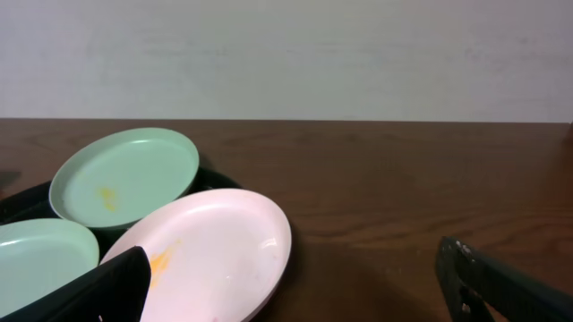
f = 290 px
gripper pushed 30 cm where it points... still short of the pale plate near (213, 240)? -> no
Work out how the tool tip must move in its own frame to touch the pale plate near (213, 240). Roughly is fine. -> Move 0.07 m left, 0.13 m down and 0.17 m forward.
